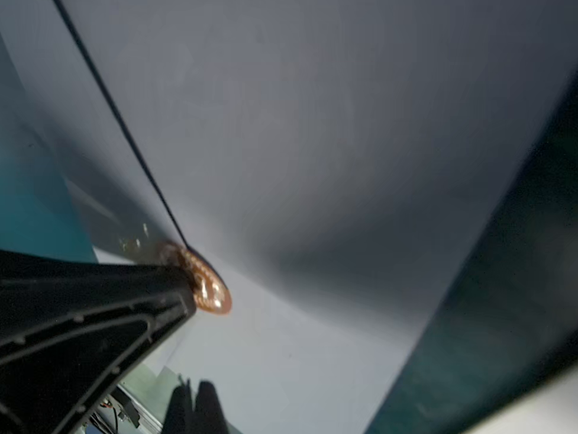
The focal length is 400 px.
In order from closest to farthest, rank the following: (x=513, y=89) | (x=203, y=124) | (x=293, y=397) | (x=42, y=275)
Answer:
(x=513, y=89), (x=203, y=124), (x=42, y=275), (x=293, y=397)

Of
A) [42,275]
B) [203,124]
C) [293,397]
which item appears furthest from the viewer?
[293,397]

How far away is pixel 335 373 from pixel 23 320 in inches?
3.20

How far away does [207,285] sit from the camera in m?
0.121

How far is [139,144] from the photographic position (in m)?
0.094

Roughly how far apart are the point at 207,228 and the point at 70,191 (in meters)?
0.073

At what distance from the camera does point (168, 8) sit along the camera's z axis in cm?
6.2

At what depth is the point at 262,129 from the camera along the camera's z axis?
0.232 feet

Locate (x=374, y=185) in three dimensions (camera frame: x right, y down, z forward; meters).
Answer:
(0.012, -0.005, 0.068)

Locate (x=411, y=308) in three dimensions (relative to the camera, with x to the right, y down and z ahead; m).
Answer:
(0.021, 0.015, 0.083)

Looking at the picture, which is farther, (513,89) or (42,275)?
(42,275)

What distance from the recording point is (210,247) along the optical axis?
0.355 feet

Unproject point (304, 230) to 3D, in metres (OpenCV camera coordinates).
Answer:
(0.002, 0.002, 0.083)

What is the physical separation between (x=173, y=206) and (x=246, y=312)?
0.037 meters

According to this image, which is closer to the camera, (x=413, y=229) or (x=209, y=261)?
(x=413, y=229)

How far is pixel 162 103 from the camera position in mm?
79

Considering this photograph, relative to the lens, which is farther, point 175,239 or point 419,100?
point 175,239

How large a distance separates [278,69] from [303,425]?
5.00 inches

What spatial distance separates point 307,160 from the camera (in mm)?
71

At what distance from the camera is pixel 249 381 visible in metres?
0.156

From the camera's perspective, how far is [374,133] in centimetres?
6.2

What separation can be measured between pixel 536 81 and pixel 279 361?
3.97 inches

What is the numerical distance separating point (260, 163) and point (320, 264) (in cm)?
2.5
